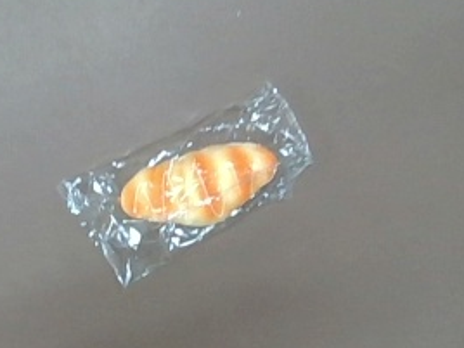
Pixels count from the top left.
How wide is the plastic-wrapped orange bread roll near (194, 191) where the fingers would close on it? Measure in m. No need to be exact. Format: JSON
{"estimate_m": 0.06}
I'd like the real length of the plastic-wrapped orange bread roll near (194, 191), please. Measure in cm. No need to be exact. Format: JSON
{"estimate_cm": 13}
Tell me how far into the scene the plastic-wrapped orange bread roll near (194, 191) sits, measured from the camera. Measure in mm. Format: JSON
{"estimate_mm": 564}
